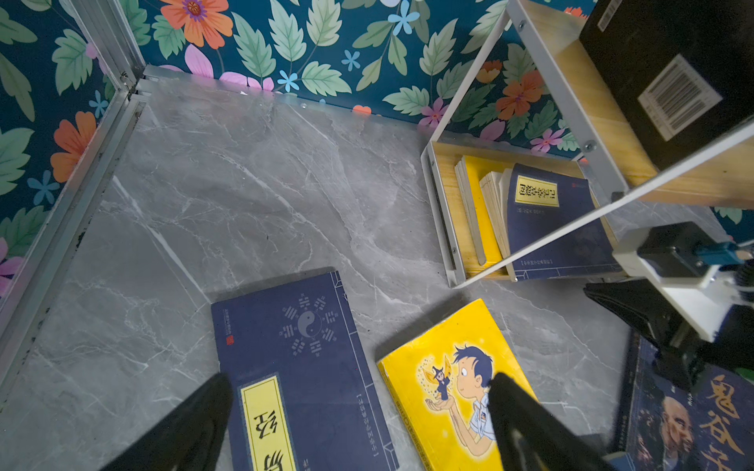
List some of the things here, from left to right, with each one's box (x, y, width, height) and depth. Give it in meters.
1. dark blue book: [212, 271, 186, 200]; 0.250 m
2. yellow book: [378, 299, 158, 172]; 0.275 m
3. yellow book: [456, 155, 58, 112]; 0.355 m
4. dark blue book: [506, 164, 116, 116]; 0.335 m

